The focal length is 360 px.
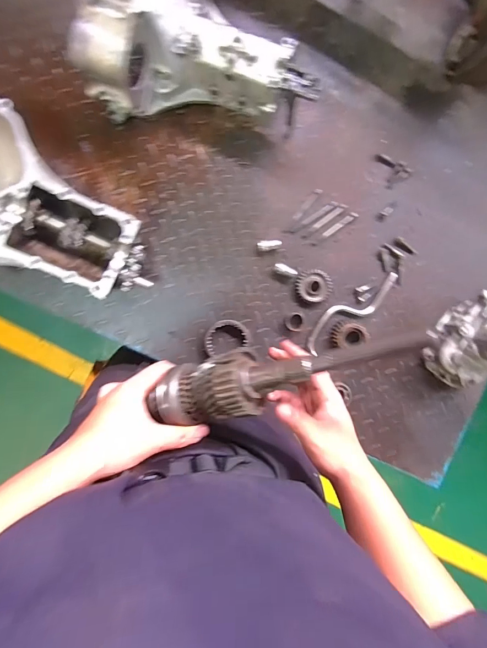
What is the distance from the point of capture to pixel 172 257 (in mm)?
694

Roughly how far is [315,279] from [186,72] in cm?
43.1

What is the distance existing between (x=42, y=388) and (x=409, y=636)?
6.593 feet

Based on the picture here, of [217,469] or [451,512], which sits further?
[451,512]

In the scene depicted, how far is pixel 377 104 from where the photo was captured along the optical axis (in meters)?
0.694

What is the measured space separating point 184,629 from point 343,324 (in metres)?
0.576

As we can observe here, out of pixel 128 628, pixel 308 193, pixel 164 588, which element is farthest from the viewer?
pixel 308 193

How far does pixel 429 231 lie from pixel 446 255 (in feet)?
0.208

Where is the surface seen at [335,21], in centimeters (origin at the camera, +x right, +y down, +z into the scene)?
(17.5, -57.3, 63.8)

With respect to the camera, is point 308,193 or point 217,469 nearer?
point 217,469

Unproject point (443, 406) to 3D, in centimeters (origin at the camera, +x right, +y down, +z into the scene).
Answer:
(42.6, 17.4, 76.0)

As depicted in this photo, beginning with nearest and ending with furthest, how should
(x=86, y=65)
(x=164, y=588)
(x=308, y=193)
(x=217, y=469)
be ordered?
(x=164, y=588), (x=217, y=469), (x=86, y=65), (x=308, y=193)

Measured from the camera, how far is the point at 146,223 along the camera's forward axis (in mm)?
684

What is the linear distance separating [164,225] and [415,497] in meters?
1.592

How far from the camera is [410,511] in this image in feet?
5.293

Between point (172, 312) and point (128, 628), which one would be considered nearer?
point (128, 628)

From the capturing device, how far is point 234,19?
64.5 centimetres

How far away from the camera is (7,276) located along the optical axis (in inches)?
25.56

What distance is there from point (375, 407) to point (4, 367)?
5.711 ft

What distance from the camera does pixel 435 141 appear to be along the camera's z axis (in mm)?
714

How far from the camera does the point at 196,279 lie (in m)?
0.699

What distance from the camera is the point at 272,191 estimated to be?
0.697 meters

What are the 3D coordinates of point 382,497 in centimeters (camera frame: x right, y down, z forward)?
(15.2, 18.7, 40.0)
